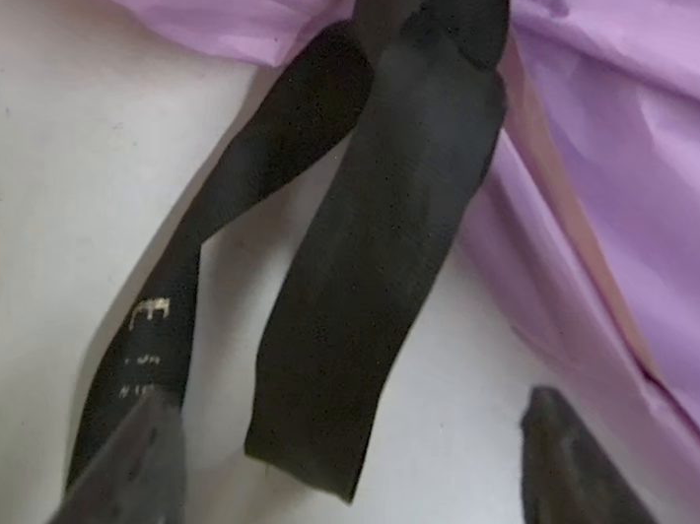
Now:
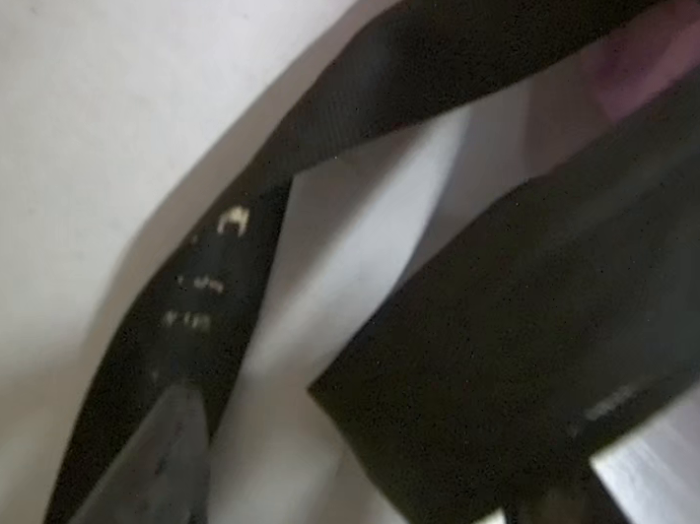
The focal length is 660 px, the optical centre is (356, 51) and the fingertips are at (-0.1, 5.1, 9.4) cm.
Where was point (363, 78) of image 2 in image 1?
[234, 177]
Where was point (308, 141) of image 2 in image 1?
[196, 231]
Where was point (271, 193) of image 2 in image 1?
[181, 279]
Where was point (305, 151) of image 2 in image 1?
[196, 238]
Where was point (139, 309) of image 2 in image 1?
[96, 392]
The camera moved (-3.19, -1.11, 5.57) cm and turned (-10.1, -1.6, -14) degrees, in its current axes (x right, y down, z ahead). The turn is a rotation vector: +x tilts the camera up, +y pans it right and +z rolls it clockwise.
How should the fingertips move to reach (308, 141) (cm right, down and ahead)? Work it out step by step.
In image 1: (196, 231)
Lens distortion: small
Corrected for the turn = (196, 231) rotated by (10.1, 1.6, 14) degrees = (196, 71)
Parallax in x = 196 - 308 = -112 px
Pixels from centre = 196 - 356 = -160 px
Depth = (focal length * move right - pixels from centre * move ahead) / parallax = (660 * (-3.19) - (-160) * 5.57) / (-112) = (-2105.4 - (-891.2)) / (-112) = -1214.2 / (-112) = 10.8 cm
Right of the camera = (x - centre x) * depth / focal length = (308 - 356) * 10.8 / 660 = -0.8 cm
Down from the camera = (y - centre y) * depth / focal length = (141 - 51) * 10.8 / 660 = 1.5 cm
From the fingertips = (right, down, depth) - fingertips = (-0.8, 1.5, 10.8) - (-0.1, 5.1, 9.4) = (-0.7, -3.6, 1.4) cm
Would closing now pinch that exact spot? no
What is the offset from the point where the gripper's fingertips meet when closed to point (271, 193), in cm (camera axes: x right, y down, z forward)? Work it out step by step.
In image 1: (181, 279)
Lens distortion: small
Corrected for the turn = (181, 279) rotated by (10.1, 1.6, 14) degrees = (173, 111)
Parallax in x = 173 - 271 = -98 px
Pixels from centre = 173 - 356 = -183 px
Depth = (focal length * move right - pixels from centre * move ahead) / parallax = (660 * (-3.19) - (-183) * 5.57) / (-98) = (-2105.4 - (-1019.31)) / (-98) = -1086.09 / (-98) = 11.1 cm
Right of the camera ≈ -1.4 cm
Down from the camera ≈ 2.2 cm
From the fingertips = (right, down, depth) - fingertips = (-1.4, 2.2, 11.1) - (-0.1, 5.1, 9.4) = (-1.3, -2.9, 1.7) cm
Would closing now pinch that exact spot? no
